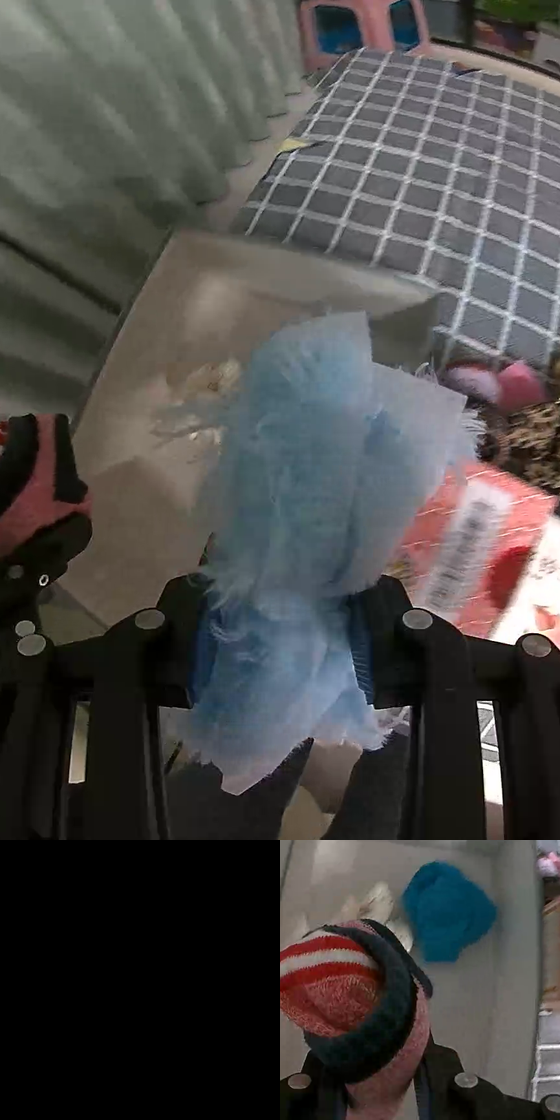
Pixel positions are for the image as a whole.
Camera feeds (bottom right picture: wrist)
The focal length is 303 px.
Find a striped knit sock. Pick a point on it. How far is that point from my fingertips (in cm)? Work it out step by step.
Where the fingertips would meet: pixel (380, 1026), depth ≈ 13.1 cm
Striped knit sock: pixel (349, 1001), depth ≈ 8.1 cm
Forward = object depth − fingertip depth = 8.1 − 13.1 = -5.0 cm
Right of the fingertips ≈ -0.8 cm
Down from the fingertips ≈ -2.0 cm
Distance = √(forward² + right² + down²) = √((-5.0)² + (-0.8)² + (-2.0)²) = 5.4 cm
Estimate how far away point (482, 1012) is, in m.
0.293
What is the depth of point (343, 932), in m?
0.095
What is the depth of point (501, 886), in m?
0.301
